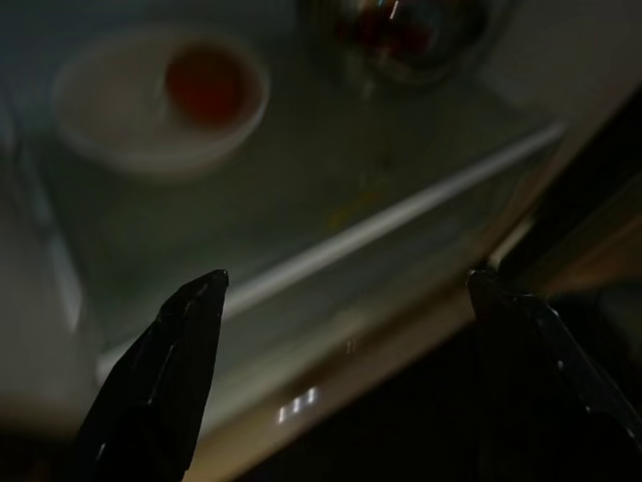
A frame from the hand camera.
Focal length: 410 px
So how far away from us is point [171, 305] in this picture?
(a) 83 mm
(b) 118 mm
a
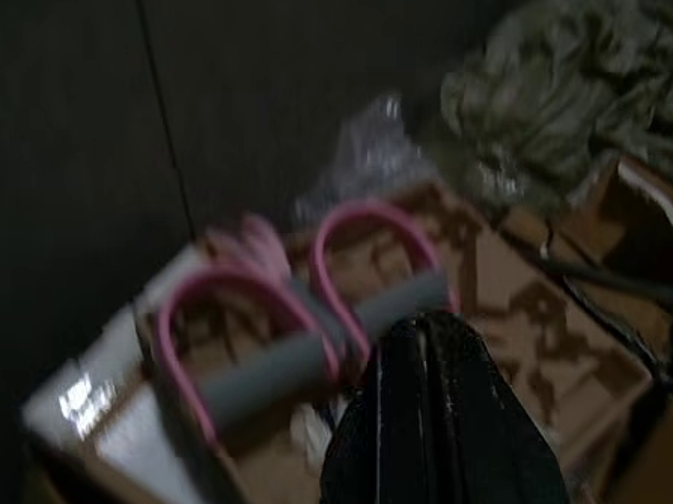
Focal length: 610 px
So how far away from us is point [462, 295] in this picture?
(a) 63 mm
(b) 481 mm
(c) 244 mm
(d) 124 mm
b
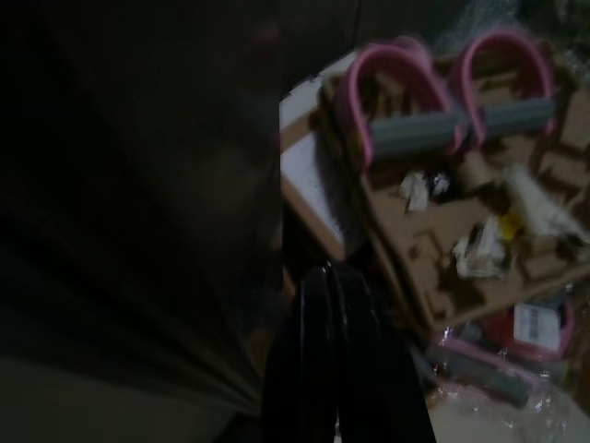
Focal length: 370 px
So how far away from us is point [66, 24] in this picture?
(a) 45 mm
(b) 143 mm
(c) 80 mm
c
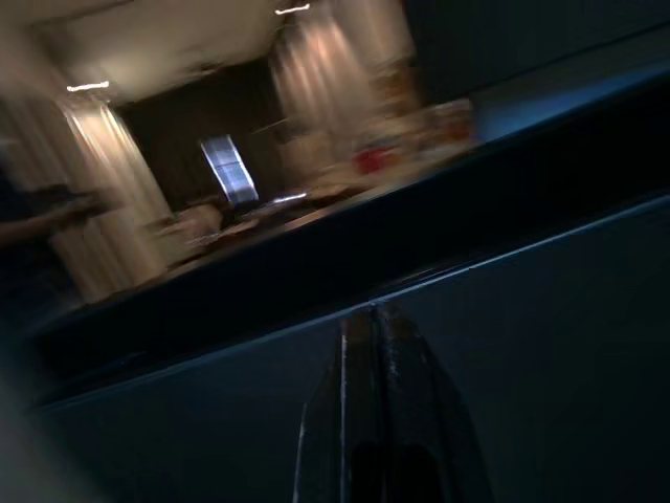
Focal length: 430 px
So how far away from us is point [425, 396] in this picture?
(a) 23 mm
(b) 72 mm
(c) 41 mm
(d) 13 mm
b
